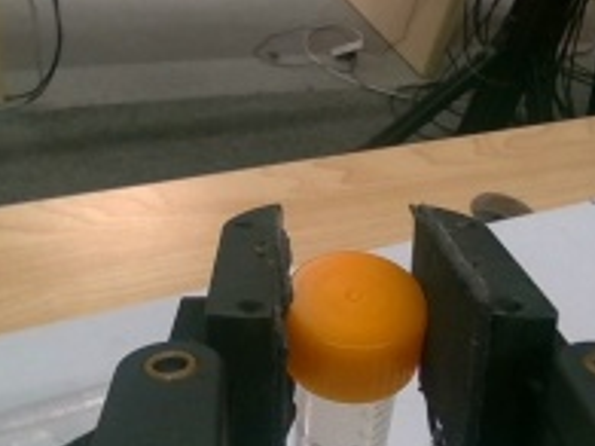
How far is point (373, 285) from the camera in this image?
0.09 m

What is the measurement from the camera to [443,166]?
47.5cm

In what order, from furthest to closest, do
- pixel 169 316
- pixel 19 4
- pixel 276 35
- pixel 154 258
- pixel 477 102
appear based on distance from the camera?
pixel 276 35 > pixel 19 4 > pixel 477 102 > pixel 154 258 > pixel 169 316

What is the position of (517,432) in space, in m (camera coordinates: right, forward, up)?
(0.026, 0.078, -0.025)

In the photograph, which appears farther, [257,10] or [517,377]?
[257,10]

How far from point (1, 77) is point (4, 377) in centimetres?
136.7

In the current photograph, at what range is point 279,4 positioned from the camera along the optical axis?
83.96 inches

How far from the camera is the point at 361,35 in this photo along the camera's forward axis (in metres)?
2.07

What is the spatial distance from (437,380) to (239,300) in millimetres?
30

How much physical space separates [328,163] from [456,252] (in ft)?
1.20

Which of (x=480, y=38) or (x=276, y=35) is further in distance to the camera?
(x=276, y=35)

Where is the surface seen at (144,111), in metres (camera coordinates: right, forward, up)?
(-0.361, 1.567, 0.262)

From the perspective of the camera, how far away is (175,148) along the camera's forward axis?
1493 millimetres

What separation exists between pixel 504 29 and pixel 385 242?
122.2cm

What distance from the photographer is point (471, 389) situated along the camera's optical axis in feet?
0.25

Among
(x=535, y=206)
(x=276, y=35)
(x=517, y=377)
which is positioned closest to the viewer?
(x=517, y=377)

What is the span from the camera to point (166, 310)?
0.31 metres

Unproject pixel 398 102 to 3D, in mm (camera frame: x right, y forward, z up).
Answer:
(274, 1835, 328)

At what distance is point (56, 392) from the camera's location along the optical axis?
26.5 centimetres

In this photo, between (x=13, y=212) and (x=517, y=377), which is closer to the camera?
(x=517, y=377)

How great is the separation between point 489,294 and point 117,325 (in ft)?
0.80

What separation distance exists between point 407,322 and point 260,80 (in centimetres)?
172.9

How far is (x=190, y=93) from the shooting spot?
1664mm
